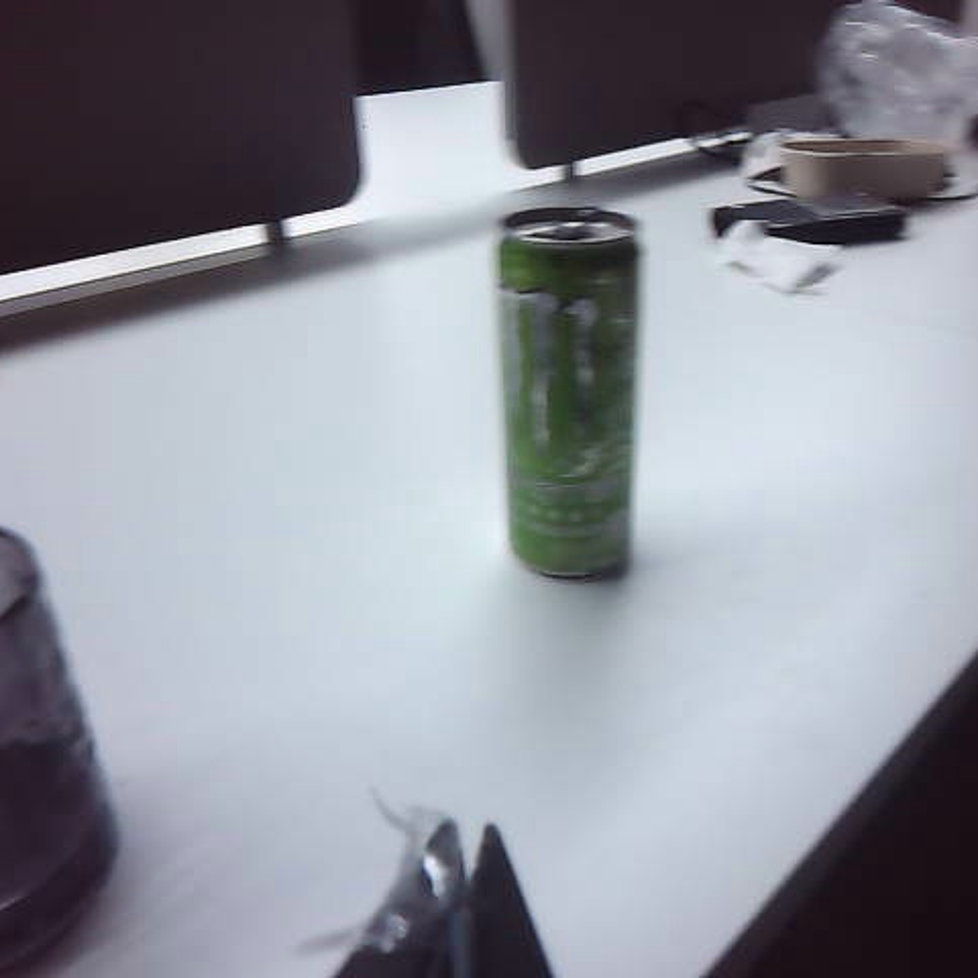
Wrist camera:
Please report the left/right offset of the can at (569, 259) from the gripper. Right by 12 millimeters.
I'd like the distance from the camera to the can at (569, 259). 329 millimeters.
